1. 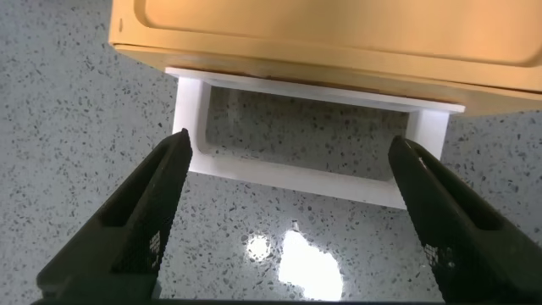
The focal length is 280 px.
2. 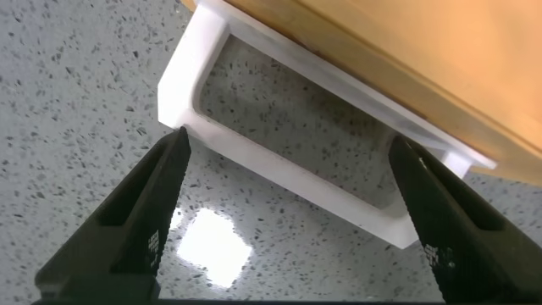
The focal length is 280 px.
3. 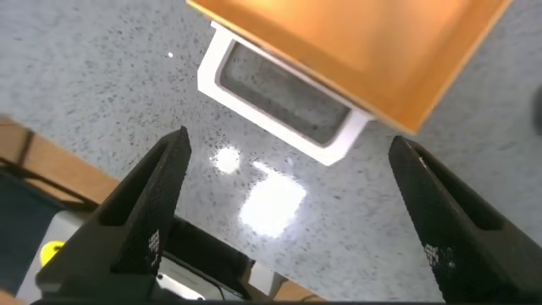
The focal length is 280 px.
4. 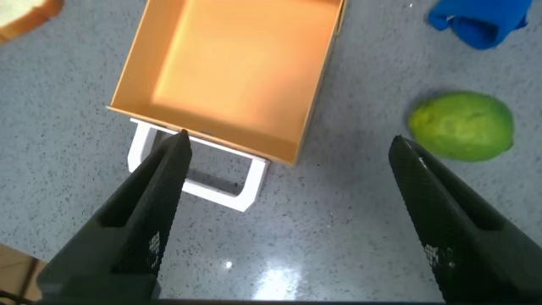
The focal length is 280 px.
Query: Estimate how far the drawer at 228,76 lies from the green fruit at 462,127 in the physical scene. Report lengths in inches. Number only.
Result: 9.6
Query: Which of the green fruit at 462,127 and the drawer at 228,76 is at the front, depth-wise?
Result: green fruit
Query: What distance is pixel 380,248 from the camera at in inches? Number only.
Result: 11.0
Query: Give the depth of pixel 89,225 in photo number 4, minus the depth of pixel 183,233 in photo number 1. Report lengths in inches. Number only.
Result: -5.1
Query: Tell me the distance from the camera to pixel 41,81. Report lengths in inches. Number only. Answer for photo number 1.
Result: 8.5
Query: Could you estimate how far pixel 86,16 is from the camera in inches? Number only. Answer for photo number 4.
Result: 14.4
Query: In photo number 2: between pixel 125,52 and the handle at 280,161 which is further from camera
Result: pixel 125,52
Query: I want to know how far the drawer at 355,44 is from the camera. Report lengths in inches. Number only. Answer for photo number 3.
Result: 9.9
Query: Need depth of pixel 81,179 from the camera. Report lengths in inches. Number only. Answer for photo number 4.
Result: 13.2
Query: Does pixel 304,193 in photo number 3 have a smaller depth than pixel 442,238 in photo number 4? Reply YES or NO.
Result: NO
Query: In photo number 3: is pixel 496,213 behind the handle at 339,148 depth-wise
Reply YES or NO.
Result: NO
